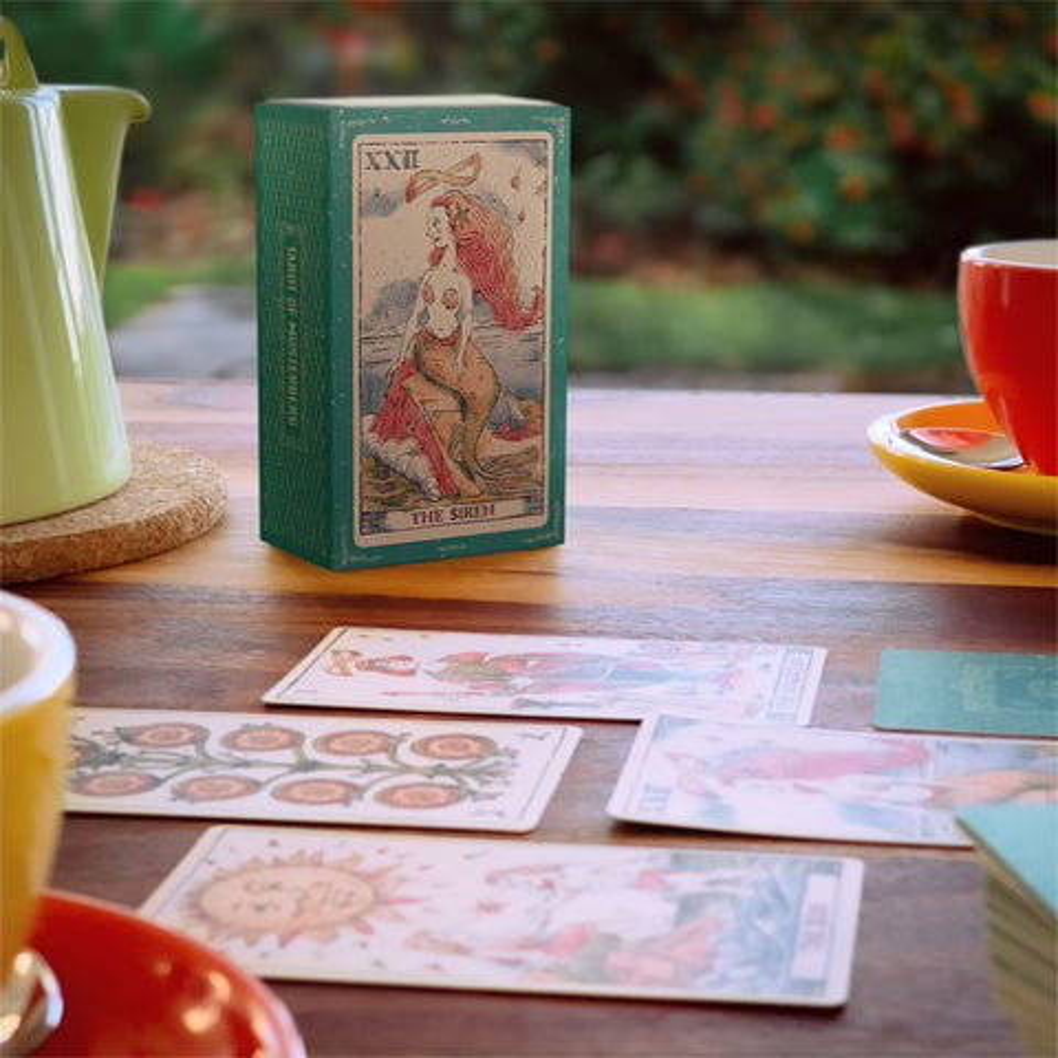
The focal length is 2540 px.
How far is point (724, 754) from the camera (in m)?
0.54
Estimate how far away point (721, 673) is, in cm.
58.4
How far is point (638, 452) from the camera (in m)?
0.78
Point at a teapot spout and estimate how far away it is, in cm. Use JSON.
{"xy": [98, 155], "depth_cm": 70.3}
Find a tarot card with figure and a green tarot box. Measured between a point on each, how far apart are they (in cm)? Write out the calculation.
Tarot card with figure: pixel (521, 913), depth ≈ 47.3 cm
Green tarot box: pixel (411, 325), depth ≈ 65.4 cm
Difference across the image ≈ 12.7 cm
Depth difference = 65.4 - 47.3 = 18.1 cm
Distance = √(difference across the image² + depth difference²) = √(12.7² + 18.1²) = 22.1 cm
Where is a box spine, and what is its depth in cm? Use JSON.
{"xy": [296, 329], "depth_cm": 65.8}
